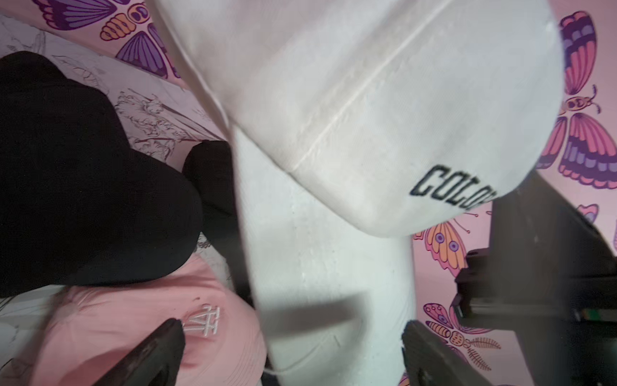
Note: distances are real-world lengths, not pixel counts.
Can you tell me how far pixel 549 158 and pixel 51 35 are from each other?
33.74 inches

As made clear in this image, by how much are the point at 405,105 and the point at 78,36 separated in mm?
511

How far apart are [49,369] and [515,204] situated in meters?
0.32

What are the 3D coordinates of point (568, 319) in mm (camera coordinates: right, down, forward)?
(126, 58, 124)

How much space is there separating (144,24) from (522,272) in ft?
1.82

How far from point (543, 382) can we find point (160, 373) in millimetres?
200

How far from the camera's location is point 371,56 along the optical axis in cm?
6.1

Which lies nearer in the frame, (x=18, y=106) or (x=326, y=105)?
(x=326, y=105)

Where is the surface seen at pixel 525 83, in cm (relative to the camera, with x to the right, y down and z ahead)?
(6.0, -2.8, 7.1)

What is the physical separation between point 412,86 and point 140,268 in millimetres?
287

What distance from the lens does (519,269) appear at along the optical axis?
13.7cm

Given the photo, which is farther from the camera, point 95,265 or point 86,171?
point 95,265

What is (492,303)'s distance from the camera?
15.0 cm

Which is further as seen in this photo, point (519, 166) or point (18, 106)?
point (18, 106)

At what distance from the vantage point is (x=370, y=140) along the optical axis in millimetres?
68

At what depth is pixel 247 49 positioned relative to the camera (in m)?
0.06

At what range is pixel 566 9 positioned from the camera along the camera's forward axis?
491mm

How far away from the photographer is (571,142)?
0.50m

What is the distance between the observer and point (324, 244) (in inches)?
3.23

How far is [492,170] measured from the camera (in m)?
0.09

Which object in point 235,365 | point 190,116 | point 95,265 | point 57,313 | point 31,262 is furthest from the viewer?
point 190,116

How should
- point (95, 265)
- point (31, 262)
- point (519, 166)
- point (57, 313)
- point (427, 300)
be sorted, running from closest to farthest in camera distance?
point (519, 166) → point (31, 262) → point (57, 313) → point (95, 265) → point (427, 300)

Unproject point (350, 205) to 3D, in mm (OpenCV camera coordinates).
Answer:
(13, 4, 77)
